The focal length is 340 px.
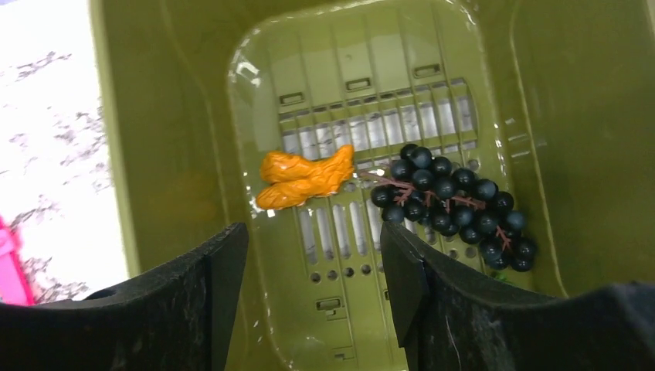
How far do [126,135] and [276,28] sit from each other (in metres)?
0.196

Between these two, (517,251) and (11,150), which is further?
(11,150)

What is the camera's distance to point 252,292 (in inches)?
11.70

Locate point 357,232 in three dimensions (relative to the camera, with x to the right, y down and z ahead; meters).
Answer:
(0.025, 0.041, 0.313)

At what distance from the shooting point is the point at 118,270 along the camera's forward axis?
1.147 feet

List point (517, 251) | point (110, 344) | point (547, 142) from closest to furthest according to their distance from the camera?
point (110, 344) → point (547, 142) → point (517, 251)

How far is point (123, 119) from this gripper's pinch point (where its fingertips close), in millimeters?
124

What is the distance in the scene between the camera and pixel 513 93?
0.273m

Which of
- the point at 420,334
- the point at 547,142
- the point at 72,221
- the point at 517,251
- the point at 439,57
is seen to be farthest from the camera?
the point at 72,221

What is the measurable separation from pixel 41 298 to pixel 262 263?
0.254 meters

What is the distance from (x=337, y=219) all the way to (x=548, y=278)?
0.181 meters

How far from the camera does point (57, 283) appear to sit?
0.355 m

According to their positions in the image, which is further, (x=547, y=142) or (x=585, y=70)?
(x=547, y=142)

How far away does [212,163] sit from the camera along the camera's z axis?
27.3cm

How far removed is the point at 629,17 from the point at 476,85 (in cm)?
13.7

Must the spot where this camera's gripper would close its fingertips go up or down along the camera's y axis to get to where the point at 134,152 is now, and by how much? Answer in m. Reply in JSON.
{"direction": "up", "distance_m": 0.038}

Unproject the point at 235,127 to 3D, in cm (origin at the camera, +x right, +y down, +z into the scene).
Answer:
(-9.1, -5.8, 32.2)

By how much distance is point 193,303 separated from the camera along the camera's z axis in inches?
3.49

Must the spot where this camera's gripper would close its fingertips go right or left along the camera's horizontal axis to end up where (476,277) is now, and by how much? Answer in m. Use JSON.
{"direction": "right", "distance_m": 0.044}

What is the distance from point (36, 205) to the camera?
359 mm

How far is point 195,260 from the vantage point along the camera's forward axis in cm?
9.8

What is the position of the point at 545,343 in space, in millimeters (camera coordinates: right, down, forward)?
(29, 21, 45)

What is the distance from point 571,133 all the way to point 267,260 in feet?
0.862

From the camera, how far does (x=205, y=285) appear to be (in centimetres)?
9.8

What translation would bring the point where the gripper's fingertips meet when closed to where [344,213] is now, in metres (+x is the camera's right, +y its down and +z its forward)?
(0.020, 0.006, 0.166)

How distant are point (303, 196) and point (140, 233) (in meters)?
0.143

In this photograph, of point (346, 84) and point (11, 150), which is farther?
point (11, 150)
